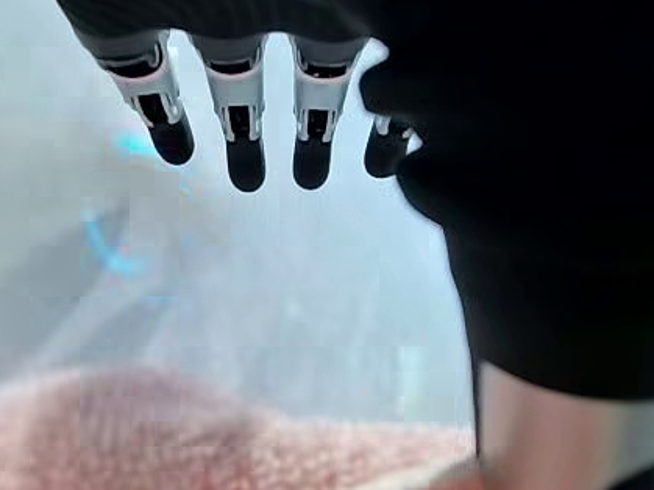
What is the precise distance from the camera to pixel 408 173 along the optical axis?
0.222 ft

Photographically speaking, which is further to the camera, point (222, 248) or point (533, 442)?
point (222, 248)

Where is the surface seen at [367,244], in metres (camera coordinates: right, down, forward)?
(0.027, 0.000, 0.328)

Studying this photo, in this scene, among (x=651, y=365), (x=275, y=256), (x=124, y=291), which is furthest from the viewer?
(x=275, y=256)

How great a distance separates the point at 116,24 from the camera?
0.285ft

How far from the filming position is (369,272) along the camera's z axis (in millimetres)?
326

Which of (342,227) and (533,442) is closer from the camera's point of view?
(533,442)

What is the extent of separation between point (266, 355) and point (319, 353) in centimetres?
4.3

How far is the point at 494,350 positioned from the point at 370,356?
0.844 feet

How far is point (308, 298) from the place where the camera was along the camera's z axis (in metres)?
0.278

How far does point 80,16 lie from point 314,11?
1.68 inches

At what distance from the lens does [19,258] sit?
0.531 feet

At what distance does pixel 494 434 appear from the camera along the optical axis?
0.081 m

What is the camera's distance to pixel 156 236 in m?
0.206

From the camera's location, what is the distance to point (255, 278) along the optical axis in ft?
0.813

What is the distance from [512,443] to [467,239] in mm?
38

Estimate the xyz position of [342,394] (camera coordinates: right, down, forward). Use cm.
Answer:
(0.9, 9.0, 29.2)
